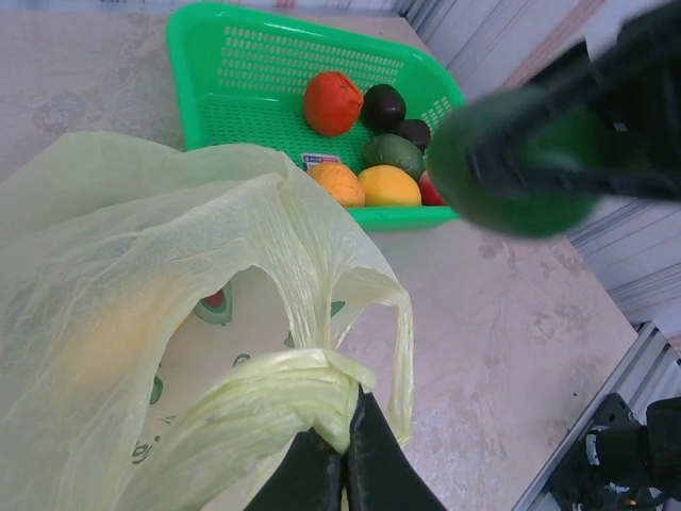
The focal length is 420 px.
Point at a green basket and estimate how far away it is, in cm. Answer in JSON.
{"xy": [245, 63], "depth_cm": 47.5}
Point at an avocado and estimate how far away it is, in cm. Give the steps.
Location: (386, 149)
Endpoints: (391, 165), (399, 136)
Size in pixels = √((399 − 391)² + (165 − 136)²) = 30 px
Physical size ≈ 3.9 cm
Depth = focal length × physical size / size in pixels = 420 × 3.9 / 30 = 54.6 cm
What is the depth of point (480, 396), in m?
0.47
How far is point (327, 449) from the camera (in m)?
0.07
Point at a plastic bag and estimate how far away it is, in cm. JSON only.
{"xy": [218, 220], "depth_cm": 23.0}
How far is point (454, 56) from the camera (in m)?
0.81
